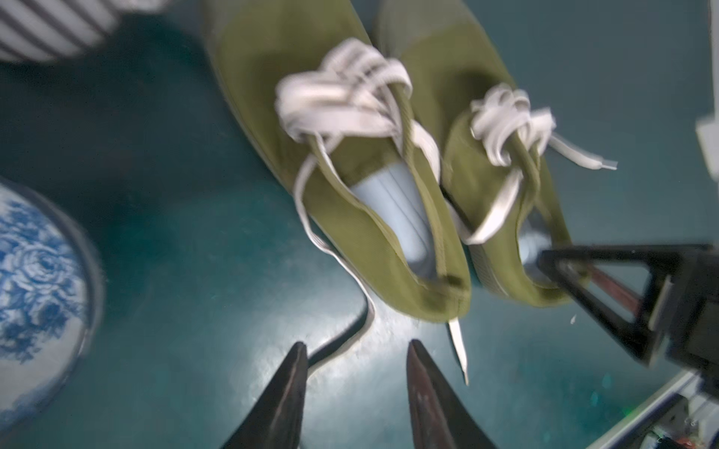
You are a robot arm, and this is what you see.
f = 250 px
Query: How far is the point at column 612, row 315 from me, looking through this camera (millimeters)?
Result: 161
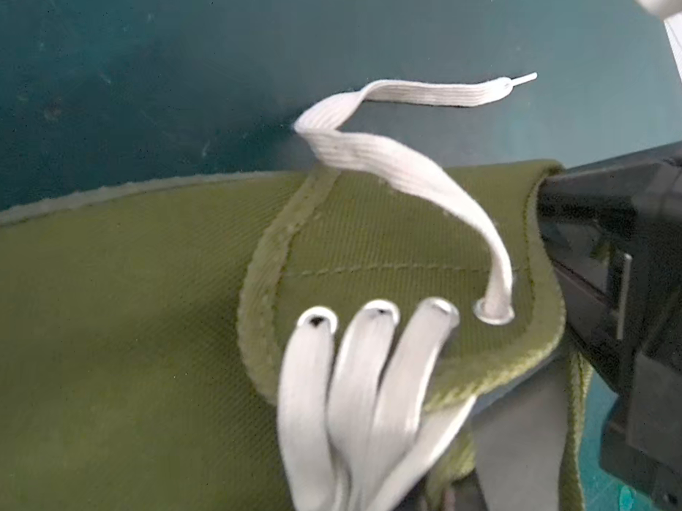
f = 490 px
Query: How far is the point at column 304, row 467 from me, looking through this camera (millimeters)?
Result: 94
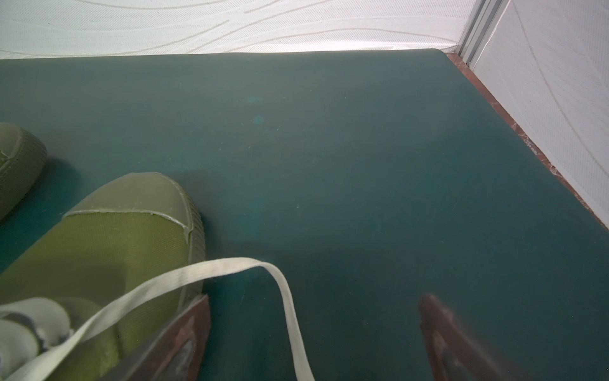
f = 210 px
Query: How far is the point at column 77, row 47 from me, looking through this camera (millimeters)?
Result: 393
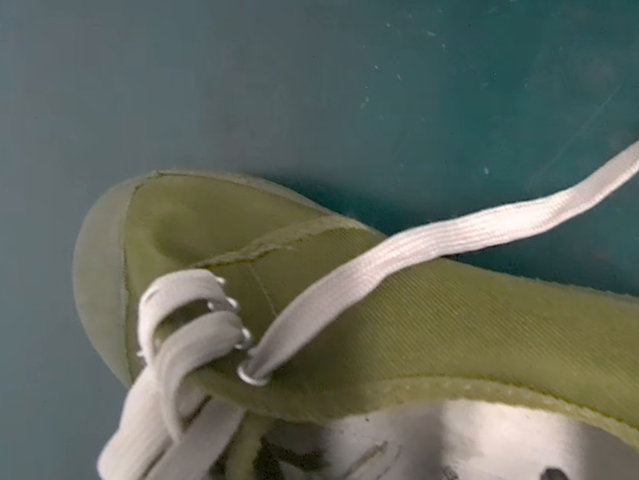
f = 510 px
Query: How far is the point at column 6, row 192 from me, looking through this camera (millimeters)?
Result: 324
